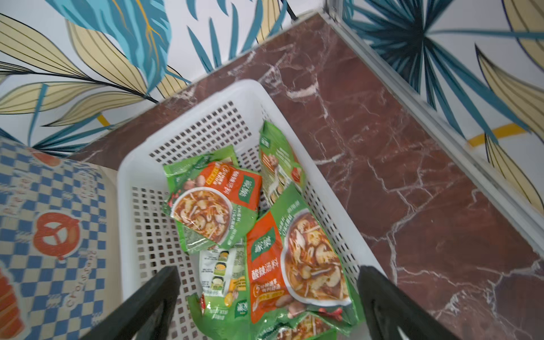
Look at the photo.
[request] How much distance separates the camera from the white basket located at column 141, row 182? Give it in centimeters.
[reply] 32.3 cm
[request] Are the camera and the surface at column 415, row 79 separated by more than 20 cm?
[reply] yes
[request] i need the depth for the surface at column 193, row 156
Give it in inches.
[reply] 13.9 in
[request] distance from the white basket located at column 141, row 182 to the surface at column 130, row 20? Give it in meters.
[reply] 0.324 m
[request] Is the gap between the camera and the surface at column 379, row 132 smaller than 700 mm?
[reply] yes
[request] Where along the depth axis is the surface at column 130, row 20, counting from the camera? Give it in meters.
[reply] 0.395 m
